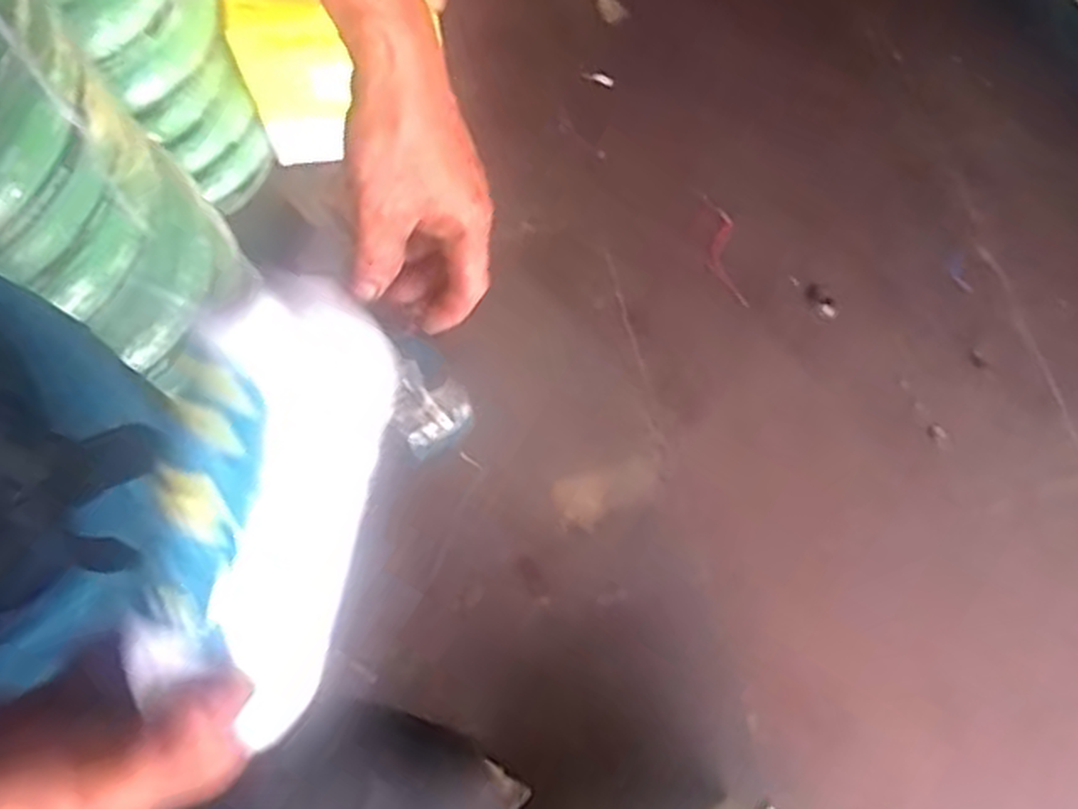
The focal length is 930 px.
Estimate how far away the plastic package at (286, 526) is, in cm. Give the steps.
Edges: (352, 303), (236, 736)
Physical size: about 15.3 cm
Size in the image = sqrt((352 - 236)^2 + (736 - 303)^2) = 448 px
Distance = focal length * physical size / size in the image = 930 * 15.3 / 448 = 31.8 cm
